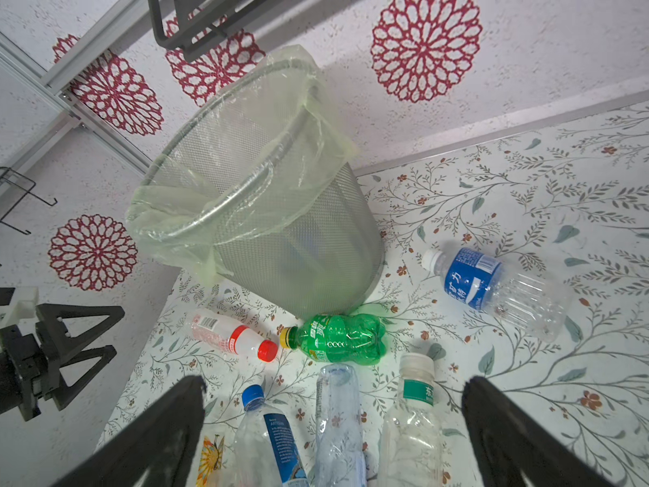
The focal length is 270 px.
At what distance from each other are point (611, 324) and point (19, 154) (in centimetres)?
97.6

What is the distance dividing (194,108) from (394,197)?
0.48 metres

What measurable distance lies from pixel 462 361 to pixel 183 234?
1.113 feet

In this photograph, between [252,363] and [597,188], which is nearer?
[597,188]

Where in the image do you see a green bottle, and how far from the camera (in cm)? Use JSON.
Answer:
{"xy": [336, 337], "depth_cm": 37.4}

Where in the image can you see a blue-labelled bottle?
(492, 291)

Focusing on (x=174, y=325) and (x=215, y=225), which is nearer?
(x=215, y=225)

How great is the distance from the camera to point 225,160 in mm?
434

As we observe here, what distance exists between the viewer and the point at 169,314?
2.260 feet

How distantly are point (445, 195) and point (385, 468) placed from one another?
380 millimetres

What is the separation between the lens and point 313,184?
263mm

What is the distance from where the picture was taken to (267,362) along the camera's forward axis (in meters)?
0.47

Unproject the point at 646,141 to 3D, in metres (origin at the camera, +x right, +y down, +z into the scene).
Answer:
(0.440, -0.129, 0.350)

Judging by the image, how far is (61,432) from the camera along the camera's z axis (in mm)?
597

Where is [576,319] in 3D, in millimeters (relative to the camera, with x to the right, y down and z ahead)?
(285, 80, 296)

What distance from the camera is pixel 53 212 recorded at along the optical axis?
0.62 metres

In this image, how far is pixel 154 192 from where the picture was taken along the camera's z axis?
13.55 inches

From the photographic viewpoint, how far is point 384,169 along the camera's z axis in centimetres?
57.8

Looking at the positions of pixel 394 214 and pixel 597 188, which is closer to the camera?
pixel 597 188
